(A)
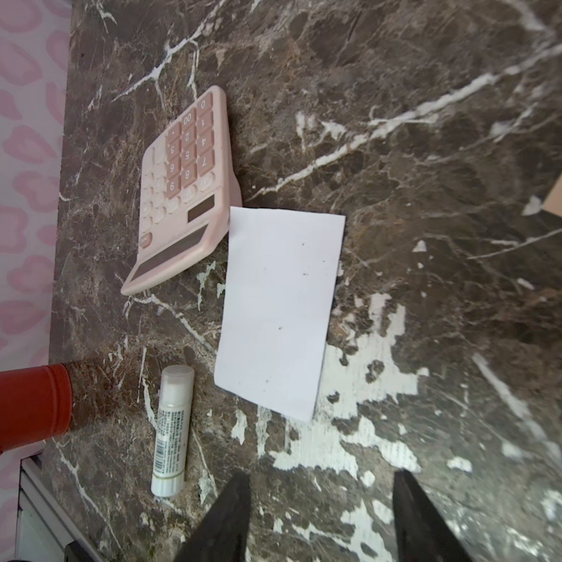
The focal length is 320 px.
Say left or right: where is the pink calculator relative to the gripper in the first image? left
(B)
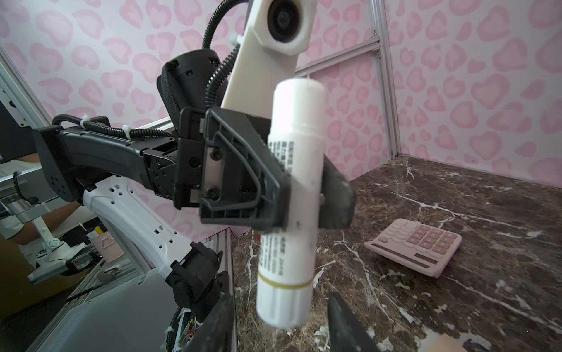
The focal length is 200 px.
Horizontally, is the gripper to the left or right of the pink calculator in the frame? left
